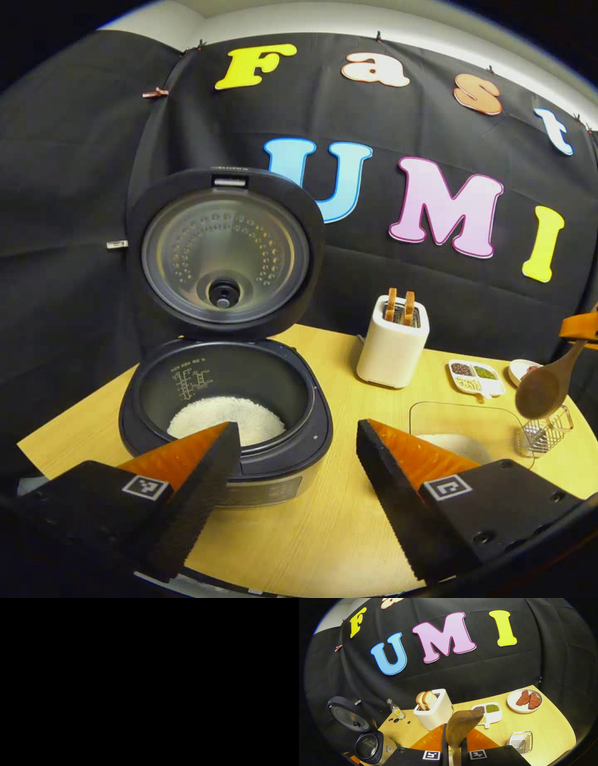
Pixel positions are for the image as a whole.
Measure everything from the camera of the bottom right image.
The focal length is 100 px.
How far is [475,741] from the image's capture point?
8.4 cm

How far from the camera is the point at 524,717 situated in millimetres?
342

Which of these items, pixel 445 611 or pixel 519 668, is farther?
pixel 519 668

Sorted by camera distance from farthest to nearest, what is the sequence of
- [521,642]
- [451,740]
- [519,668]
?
[519,668] > [521,642] > [451,740]

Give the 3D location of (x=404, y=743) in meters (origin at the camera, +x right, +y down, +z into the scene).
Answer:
(-0.252, 0.396, 0.423)

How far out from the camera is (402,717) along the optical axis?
65.4cm

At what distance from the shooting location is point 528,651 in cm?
58.2

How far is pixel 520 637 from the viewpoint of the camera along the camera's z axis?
0.54 metres

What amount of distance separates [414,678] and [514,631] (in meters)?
0.84

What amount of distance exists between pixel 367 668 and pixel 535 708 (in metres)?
1.24

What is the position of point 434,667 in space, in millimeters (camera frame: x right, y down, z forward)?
(-94, -114, 671)

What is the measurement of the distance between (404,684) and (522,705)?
2.644 ft

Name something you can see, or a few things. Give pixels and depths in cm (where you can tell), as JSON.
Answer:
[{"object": "wooden spoon", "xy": [461, 727], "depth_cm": 7.8}, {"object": "white toaster", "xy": [435, 713], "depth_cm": 41.4}, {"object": "small bottle", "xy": [395, 710], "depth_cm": 61.0}, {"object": "pale wooden table", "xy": [550, 727]}]

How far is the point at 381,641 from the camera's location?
0.59 meters

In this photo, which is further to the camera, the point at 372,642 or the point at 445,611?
the point at 372,642

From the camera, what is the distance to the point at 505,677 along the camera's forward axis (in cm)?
68.3

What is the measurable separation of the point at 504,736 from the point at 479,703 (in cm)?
30.5

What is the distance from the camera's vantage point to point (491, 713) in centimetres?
45.2
